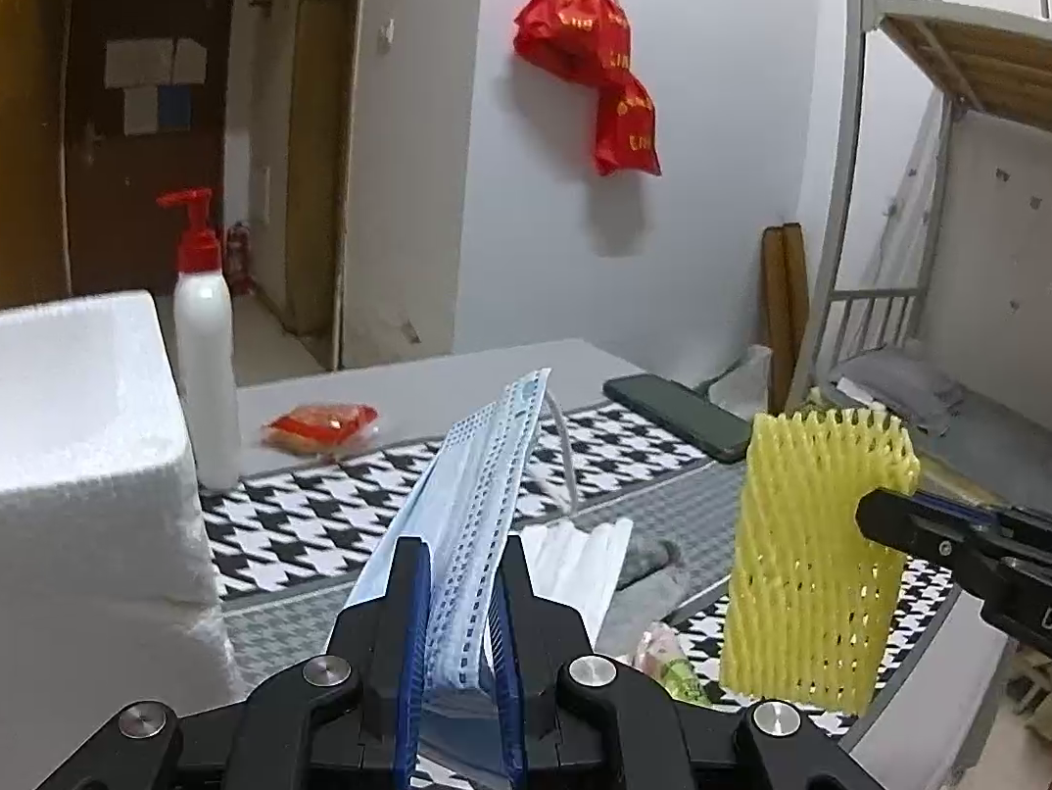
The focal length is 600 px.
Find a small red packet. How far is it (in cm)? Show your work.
Position in the image: (320, 423)
Endpoints: (261, 434), (374, 429)
Apparent size = sqrt((374 - 261)^2 + (434 - 429)^2) = 113 px
Actual size ≈ 9.0 cm
Distance from the camera = focal length * actual size / apparent size = 600 * 9.0 / 113 = 47.8 cm
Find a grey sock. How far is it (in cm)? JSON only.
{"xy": [645, 569], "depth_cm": 32.5}
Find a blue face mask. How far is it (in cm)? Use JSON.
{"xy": [470, 491], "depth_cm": 13.4}
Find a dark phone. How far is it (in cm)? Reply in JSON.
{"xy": [679, 419], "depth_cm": 52.9}
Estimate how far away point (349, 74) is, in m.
1.994
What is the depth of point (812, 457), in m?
0.202
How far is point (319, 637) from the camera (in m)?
0.284
